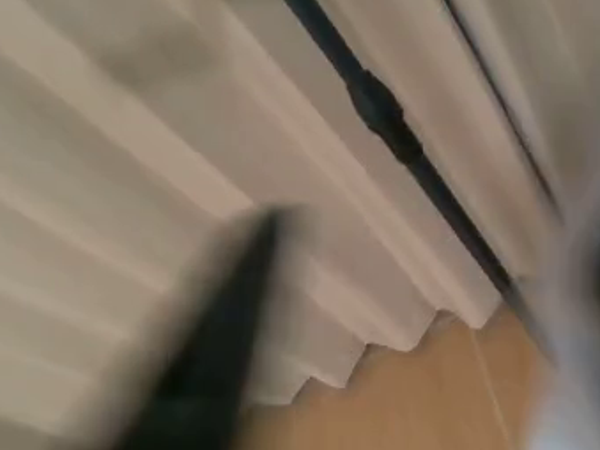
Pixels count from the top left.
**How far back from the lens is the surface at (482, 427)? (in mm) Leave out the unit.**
1125

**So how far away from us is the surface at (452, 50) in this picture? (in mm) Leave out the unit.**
714

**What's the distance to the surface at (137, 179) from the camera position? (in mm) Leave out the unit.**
848

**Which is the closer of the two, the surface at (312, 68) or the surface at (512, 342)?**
surface at (312, 68)

